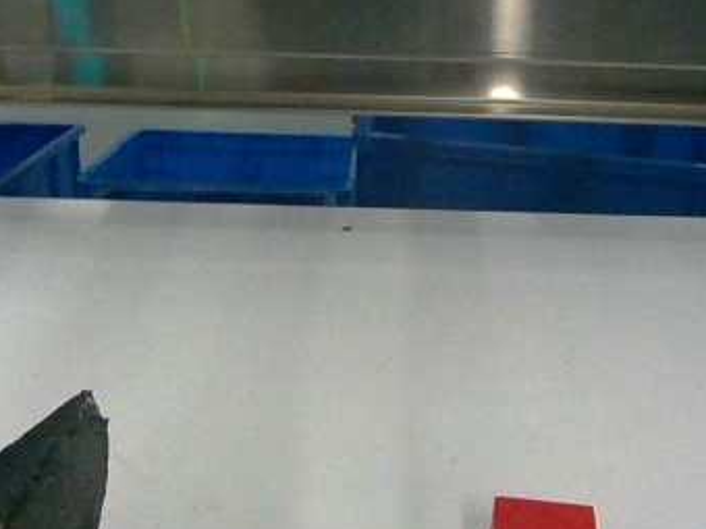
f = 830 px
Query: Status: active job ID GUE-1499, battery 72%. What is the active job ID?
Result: GUE-1499
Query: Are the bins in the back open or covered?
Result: Open at the top.
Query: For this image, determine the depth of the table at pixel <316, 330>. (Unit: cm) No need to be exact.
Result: 44 centimetres
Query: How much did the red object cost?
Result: I can't tell from the photo.
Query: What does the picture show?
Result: A white surface with part of a red object at the bottom edge, a dark pointed shape at the lower left, and blue plastic bins behind it.
